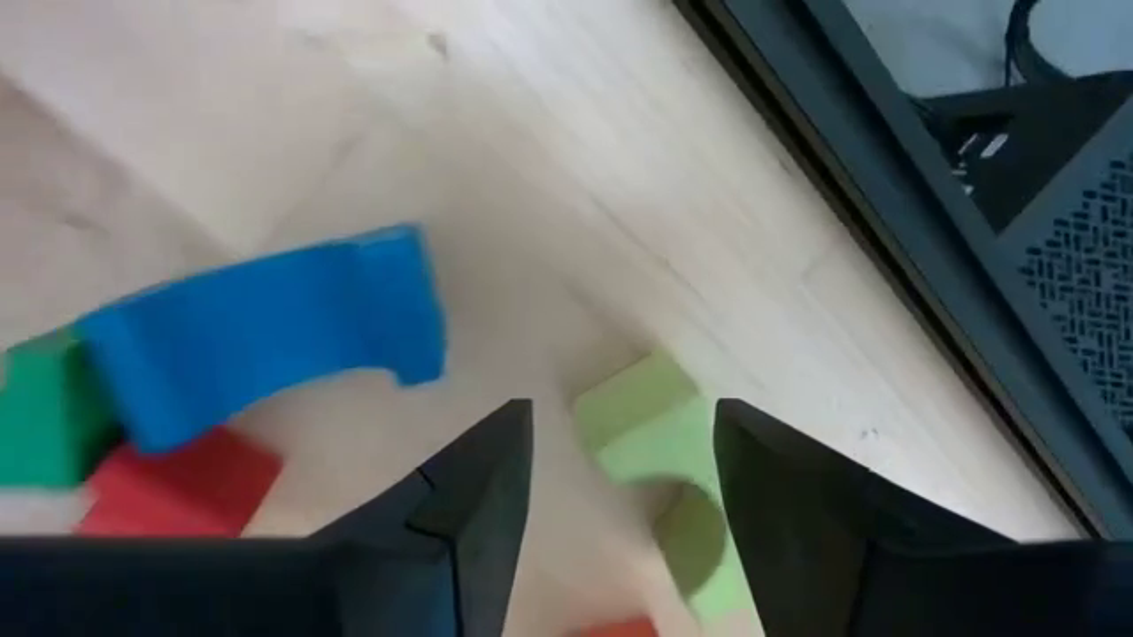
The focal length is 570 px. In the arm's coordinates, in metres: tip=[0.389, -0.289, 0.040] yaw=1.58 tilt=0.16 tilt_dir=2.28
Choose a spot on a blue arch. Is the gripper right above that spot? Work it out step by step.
Blue arch: at (266, 345)
Where the gripper would land: (590, 354)
Offset right in the picture ≈ -0.072 m
Offset up in the picture ≈ 0.011 m
Picture right, in the arm's axes = (cos(yaw), sin(yaw)) = (cos(1.58), sin(1.58)) = (-0.009, 1.000)
Picture up, in the arm's axes = (-sin(yaw), cos(yaw)) = (-1.000, -0.009)
Move = offset right × picture right + offset up × picture up = -0.072 × (-0.009, 1.000) + 0.011 × (-1.000, -0.009) = (-0.010, -0.072) m
New position = tip + move = (0.389, -0.289) + (-0.010, -0.072) = (0.379, -0.361) m
Distance to move = √((-0.010)² + (-0.072)²) = 0.073 m
Lined up (within 0.02 m)? 0.073 ≥ 0.02, so no
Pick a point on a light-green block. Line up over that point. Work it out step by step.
Light-green block: at (641, 425)
Where the gripper would land: (590, 354)
Offset right in the picture ≈ 0.009 m
Offset up in the picture ≈ -0.011 m
Picture right, in the arm's axes = (cos(yaw), sin(yaw)) = (cos(1.58), sin(1.58)) = (-0.009, 1.000)
Picture up, in the arm's axes = (-sin(yaw), cos(yaw)) = (-1.000, -0.009)
Move = offset right × picture right + offset up × picture up = 0.009 × (-0.009, 1.000) + (-0.011) × (-1.000, -0.009) = (0.011, 0.009) m
New position = tip + move = (0.389, -0.289) + (0.011, 0.009) = (0.400, -0.280) m
Distance to move = √(0.011² + 0.009²) = 0.014 m
Already lined up (within 0.02 m)? 0.014 < 0.02, so yes
